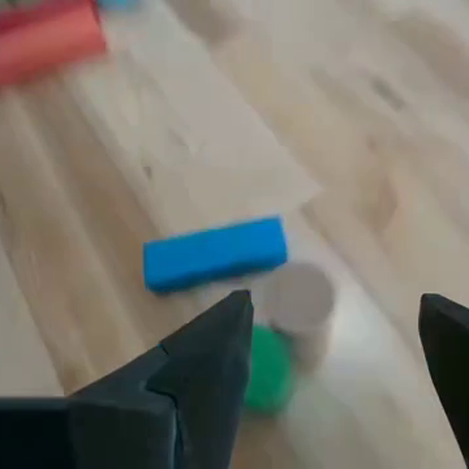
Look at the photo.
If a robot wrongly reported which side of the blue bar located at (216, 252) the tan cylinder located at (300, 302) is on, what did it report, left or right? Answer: Left.
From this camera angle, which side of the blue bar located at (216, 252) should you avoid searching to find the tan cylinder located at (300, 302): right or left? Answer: Left.
